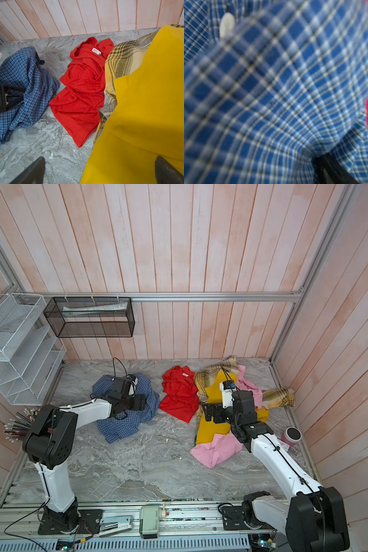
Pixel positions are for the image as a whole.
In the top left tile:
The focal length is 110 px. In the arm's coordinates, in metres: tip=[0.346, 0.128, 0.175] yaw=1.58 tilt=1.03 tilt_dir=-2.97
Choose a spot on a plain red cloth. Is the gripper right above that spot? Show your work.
Plain red cloth: pixel (83, 90)
Going straight down, the gripper lands at: (111, 165)
Gap right in the picture ~ -0.073 m
Gap up in the picture ~ 0.164 m
Picture right, in the arm's axes = (cos(yaw), sin(yaw)) = (cos(1.58), sin(1.58)) = (-0.009, 1.000)
Picture up, in the arm's axes = (-sin(yaw), cos(yaw)) = (-1.000, -0.009)
Move = gap right * picture right + gap up * picture up = -0.073 * (-0.009, 1.000) + 0.164 * (-1.000, -0.009) = (-0.163, -0.074) m
New position = tip + move = (0.346, 0.128) + (-0.163, -0.074) = (0.183, 0.054) m
Distance to move = sqrt((-0.163)**2 + (-0.074)**2) = 0.179 m
Lined up (within 0.02 m)? 0.179 >= 0.02, so no
